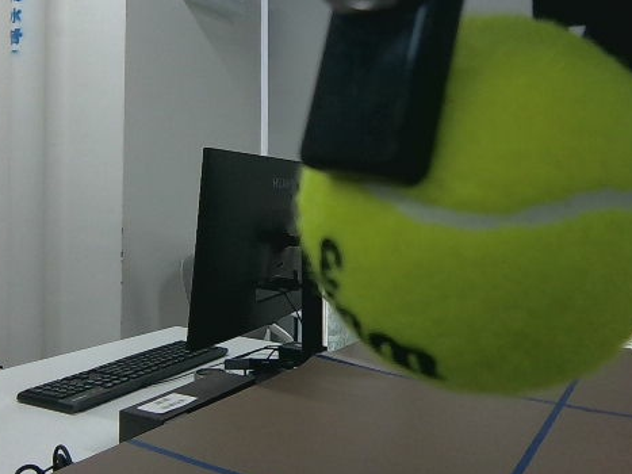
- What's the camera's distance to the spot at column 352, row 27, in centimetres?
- 10.7 centimetres.
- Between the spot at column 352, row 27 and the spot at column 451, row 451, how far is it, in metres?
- 0.670 metres.
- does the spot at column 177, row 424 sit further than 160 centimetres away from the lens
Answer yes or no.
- No.
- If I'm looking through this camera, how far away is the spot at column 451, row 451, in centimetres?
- 70.1 centimetres.
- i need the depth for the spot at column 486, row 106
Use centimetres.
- 11.2 centimetres.
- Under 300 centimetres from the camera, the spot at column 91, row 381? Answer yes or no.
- Yes.
